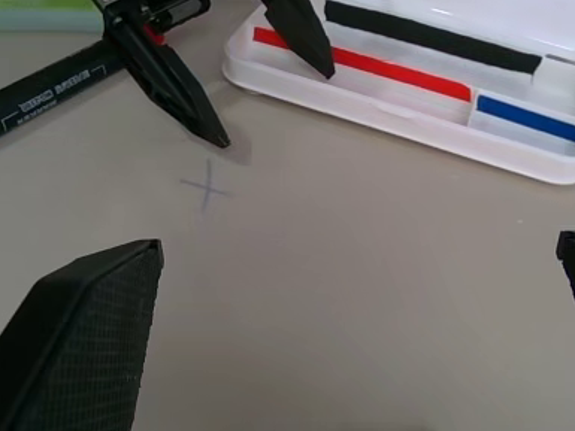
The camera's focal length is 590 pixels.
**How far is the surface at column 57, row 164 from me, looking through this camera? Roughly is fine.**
Maybe 27 centimeters.

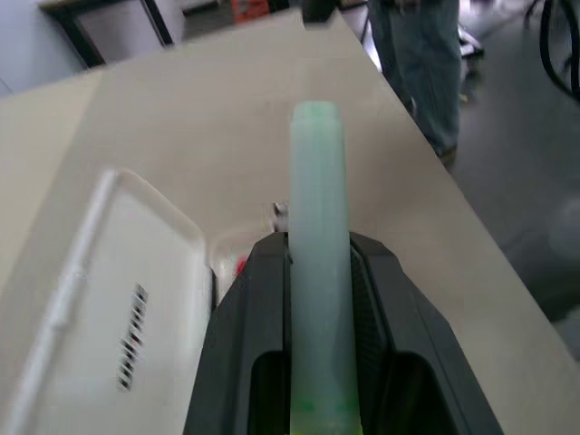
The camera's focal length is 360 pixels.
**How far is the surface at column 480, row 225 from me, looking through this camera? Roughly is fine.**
Maybe 23 centimeters.

